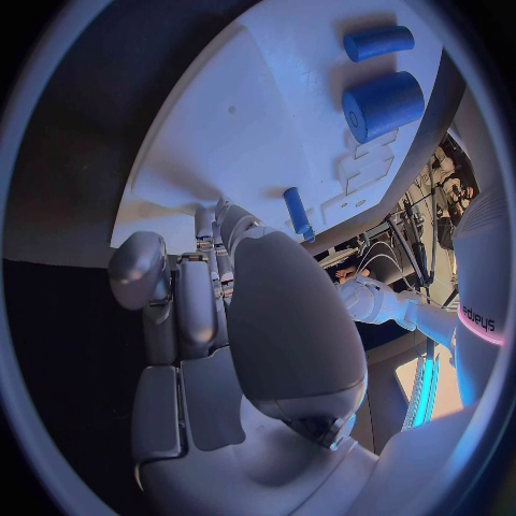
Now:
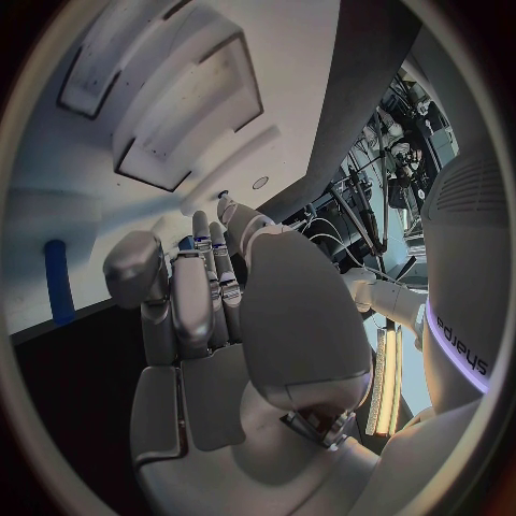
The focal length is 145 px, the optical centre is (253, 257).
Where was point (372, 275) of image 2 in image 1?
[420, 298]
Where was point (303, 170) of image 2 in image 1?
[378, 201]
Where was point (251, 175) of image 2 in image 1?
[358, 199]
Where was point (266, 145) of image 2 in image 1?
[372, 185]
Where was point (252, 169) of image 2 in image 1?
[361, 195]
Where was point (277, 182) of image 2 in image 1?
[364, 206]
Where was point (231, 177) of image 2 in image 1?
[353, 198]
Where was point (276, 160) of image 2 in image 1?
[371, 193]
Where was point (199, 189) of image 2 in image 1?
[338, 199]
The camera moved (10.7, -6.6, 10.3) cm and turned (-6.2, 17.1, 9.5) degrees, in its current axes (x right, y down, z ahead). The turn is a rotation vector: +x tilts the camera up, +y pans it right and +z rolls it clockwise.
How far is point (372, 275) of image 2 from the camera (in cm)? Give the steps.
Match in image 1: (420, 298)
Lens distortion: too large to triangulate
Estimated depth ≈ 39.2 cm
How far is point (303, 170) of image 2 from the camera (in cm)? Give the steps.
Match in image 1: (378, 201)
Lens distortion: too large to triangulate
Estimated depth ≈ 22.7 cm
